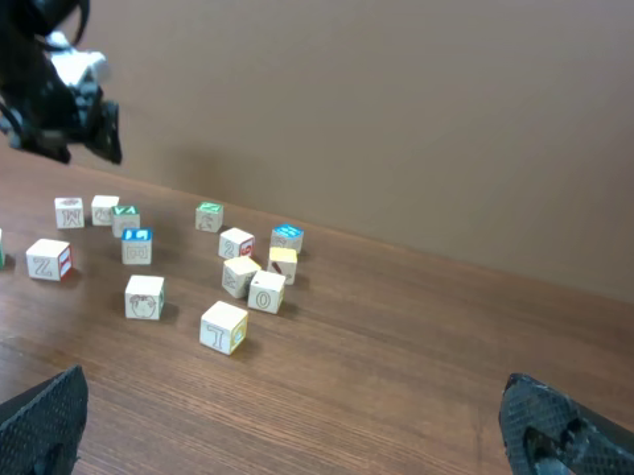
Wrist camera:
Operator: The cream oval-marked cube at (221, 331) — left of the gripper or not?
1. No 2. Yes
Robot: 2
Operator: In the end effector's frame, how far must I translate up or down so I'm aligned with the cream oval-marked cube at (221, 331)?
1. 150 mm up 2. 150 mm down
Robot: 2
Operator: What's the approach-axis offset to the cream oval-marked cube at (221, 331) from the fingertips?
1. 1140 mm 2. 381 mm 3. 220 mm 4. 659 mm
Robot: 3
